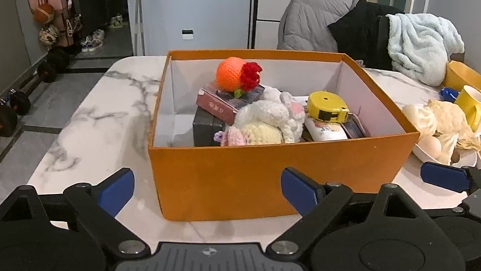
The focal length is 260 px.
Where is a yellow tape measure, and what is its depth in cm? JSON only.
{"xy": [326, 107], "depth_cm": 25.8}
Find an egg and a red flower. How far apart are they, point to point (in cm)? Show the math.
Egg: at (431, 145), depth ≈ 26.9 cm
Red flower: at (250, 69), depth ≈ 25.3 cm
Difference in the image plane ≈ 28.9 cm
Depth difference = 26.9 − 25.3 = 1.6 cm
Distance = √(difference in the image plane² + depth difference²) = √(28.9² + 1.6²) = 28.9 cm
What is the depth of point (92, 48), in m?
2.208
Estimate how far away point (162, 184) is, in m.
0.209
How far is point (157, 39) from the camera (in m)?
1.730
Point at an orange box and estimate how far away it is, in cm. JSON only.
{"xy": [229, 183], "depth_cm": 21.4}
